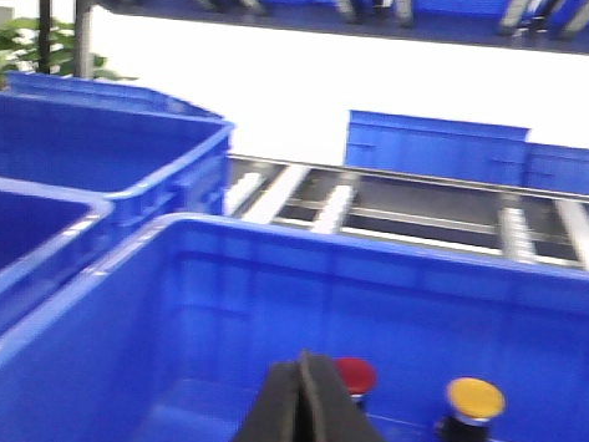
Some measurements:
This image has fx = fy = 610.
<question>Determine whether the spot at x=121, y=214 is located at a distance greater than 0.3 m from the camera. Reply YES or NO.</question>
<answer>YES</answer>
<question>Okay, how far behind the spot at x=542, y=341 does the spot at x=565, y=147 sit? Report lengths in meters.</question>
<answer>0.821 m</answer>
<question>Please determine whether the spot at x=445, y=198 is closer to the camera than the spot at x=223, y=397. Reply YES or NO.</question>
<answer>NO</answer>
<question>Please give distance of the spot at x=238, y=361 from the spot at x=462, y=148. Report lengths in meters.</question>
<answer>0.787 m</answer>
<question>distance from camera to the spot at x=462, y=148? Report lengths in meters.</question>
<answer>1.159 m</answer>
